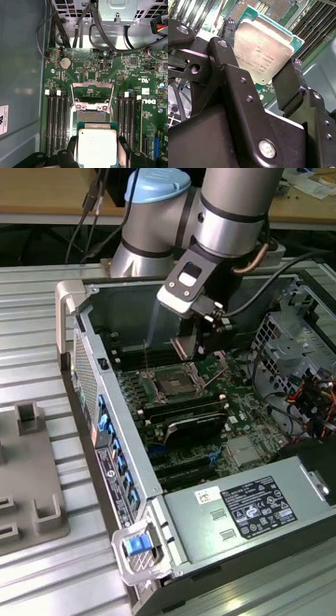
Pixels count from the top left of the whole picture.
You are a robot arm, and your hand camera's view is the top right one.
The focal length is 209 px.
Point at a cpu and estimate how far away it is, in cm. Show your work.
Location: (262, 54)
Edge pixels: (235, 32), (284, 64)
Span in pixels = sqrt((284 - 235)^2 + (64 - 32)^2) = 59 px
Real span ≈ 4.3 cm
Depth = focal length * real span / span in pixels = 209 * 4.3 / 59 = 15.2 cm
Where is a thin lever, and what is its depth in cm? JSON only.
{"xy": [330, 3], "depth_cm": 17.0}
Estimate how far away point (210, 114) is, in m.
0.078
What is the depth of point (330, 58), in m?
0.233
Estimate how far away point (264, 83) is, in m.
0.166
